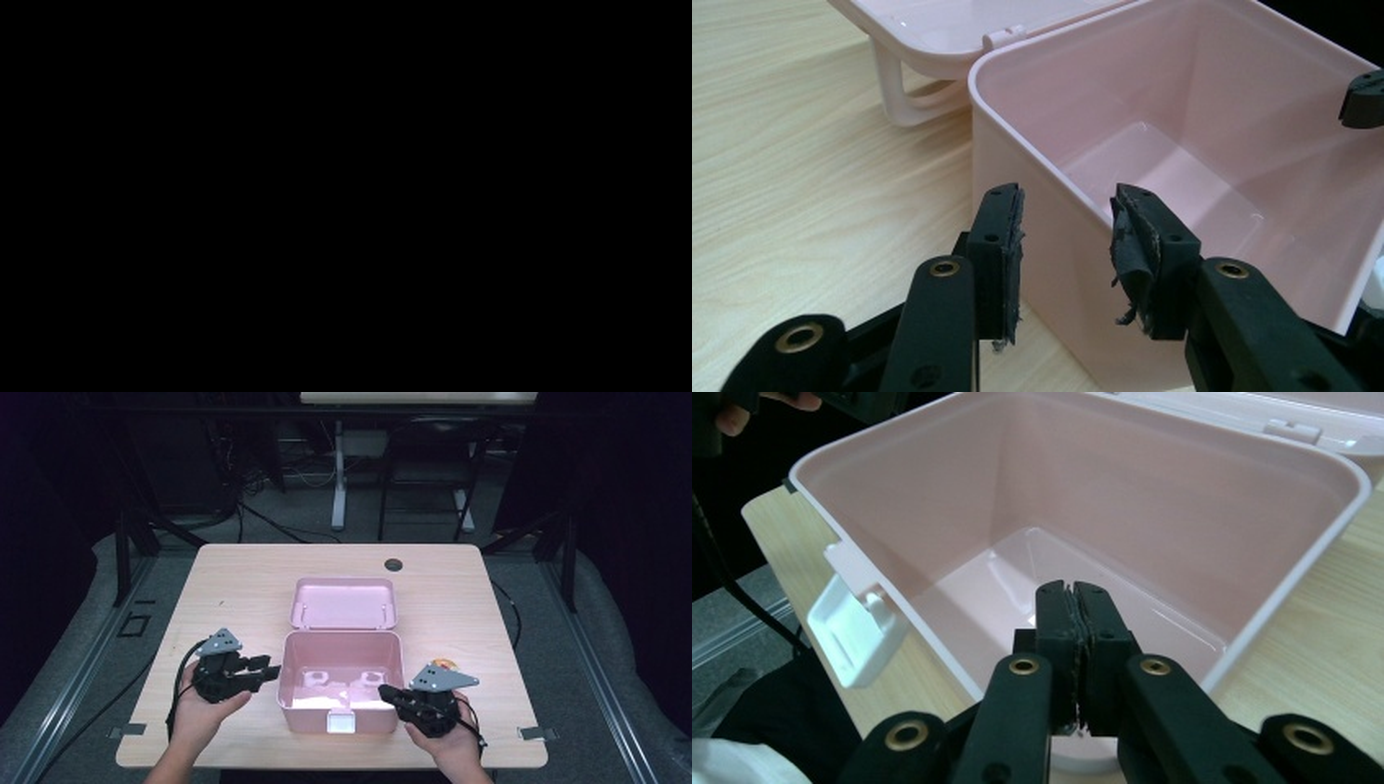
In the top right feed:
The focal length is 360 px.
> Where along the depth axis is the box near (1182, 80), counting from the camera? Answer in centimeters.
I'd estimate 28.9 cm.
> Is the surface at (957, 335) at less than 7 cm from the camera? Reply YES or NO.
YES
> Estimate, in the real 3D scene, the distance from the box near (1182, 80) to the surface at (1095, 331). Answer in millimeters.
Best guess: 218 mm.
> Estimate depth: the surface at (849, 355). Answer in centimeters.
Estimated at 6.2 cm.
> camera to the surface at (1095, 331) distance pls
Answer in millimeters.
173 mm or so.
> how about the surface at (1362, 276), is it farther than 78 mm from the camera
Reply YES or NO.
YES
